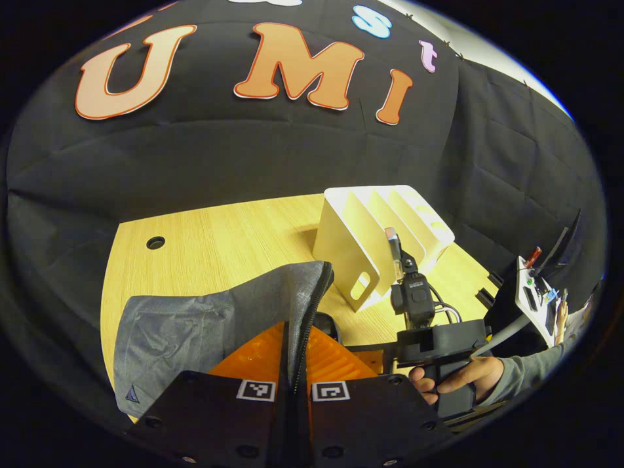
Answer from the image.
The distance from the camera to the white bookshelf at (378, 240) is 43.8 centimeters.
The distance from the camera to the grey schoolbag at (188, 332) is 27.1 centimeters.
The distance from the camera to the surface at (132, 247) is 41.5 centimeters.
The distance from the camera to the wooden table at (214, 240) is 51.6 centimeters.
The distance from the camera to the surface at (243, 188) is 63.3 centimeters.
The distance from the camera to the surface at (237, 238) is 54.6 centimeters.
